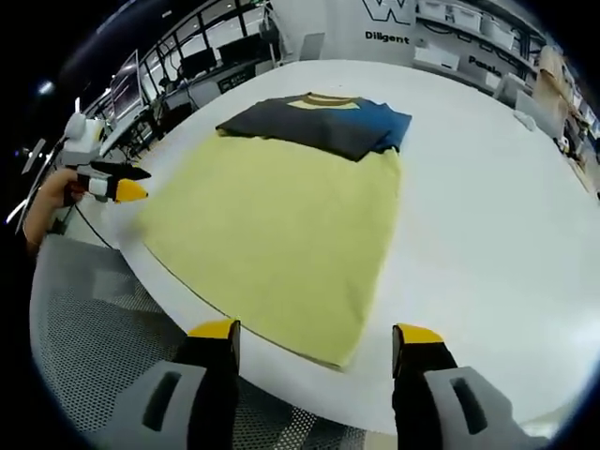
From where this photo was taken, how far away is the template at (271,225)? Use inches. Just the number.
7.5
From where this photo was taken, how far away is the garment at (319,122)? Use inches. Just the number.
11.0
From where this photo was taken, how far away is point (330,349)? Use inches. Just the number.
4.9
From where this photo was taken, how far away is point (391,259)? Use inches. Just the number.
6.1
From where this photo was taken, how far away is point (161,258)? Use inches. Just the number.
7.4
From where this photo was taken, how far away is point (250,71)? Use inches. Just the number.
64.9
